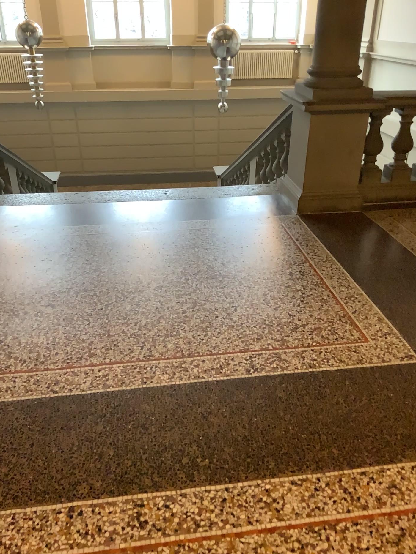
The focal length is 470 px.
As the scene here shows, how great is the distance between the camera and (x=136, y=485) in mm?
1666

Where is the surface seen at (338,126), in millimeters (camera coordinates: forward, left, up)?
(3750, -1041, 1194)

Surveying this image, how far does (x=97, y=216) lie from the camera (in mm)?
3986

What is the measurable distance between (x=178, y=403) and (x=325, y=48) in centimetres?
291

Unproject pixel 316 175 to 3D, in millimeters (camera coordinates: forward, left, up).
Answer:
(3921, -902, 840)

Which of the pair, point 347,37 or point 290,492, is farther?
point 347,37

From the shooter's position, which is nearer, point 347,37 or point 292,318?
point 292,318

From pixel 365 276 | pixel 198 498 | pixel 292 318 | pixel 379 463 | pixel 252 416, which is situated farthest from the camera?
pixel 365 276

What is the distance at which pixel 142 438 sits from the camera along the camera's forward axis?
6.08 feet

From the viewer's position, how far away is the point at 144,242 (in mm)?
3487

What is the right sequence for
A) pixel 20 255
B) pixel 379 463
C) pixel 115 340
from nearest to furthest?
pixel 379 463 → pixel 115 340 → pixel 20 255

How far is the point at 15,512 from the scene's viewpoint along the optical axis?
158 cm

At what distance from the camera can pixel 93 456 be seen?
1774mm

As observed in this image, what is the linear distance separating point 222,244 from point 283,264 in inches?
19.9

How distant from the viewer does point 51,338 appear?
2.43 metres

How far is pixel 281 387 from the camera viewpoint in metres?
2.12

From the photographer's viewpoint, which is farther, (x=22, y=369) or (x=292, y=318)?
(x=292, y=318)

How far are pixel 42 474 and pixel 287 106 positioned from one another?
3.43 m

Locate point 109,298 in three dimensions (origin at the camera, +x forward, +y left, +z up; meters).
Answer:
(2.78, 0.58, -0.13)

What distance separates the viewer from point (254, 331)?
98.1 inches

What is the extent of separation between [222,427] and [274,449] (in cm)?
22

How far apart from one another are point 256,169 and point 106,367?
123 inches

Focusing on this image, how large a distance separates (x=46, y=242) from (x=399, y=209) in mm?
2960
